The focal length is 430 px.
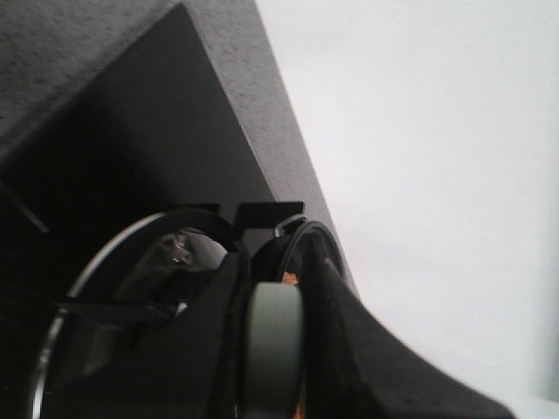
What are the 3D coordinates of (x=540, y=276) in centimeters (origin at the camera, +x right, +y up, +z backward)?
(30.1, -10.0, -50.0)

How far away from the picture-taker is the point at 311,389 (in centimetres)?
9.4

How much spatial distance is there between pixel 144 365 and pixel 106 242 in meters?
0.167

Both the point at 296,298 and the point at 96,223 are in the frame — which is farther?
the point at 96,223

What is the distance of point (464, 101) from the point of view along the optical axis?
372 millimetres

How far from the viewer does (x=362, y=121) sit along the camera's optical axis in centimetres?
42.4

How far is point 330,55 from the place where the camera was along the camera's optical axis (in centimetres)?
38.4

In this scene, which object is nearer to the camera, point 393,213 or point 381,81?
point 381,81

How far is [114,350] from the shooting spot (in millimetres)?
200

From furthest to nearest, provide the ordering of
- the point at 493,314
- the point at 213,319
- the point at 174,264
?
the point at 493,314 > the point at 174,264 > the point at 213,319

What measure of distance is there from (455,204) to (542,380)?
410 mm

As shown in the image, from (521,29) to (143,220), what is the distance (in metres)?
0.295

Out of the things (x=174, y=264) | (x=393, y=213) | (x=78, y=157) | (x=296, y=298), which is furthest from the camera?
(x=393, y=213)

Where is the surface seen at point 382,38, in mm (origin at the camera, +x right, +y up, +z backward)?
(84, 126, -357)

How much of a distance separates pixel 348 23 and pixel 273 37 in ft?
0.236

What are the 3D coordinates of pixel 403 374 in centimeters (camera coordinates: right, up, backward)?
(1.9, -2.9, -6.7)

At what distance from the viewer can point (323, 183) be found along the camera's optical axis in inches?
19.95

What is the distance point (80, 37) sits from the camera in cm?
20.9

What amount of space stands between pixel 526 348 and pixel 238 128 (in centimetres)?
55.1

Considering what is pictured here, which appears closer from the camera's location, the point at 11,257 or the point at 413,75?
the point at 11,257

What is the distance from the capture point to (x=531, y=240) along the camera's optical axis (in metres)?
0.463

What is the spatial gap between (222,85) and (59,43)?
132 mm

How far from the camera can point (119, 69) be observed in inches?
8.98
